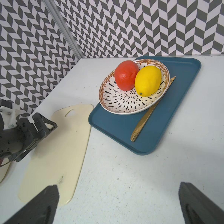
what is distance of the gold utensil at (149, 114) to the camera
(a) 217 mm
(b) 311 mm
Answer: b
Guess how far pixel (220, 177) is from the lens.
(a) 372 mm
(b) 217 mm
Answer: b
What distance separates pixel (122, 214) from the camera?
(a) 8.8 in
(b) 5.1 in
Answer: a
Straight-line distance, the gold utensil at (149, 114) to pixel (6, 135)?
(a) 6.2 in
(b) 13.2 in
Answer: b
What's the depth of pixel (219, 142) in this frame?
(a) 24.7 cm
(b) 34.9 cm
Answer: a
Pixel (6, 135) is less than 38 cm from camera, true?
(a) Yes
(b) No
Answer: a
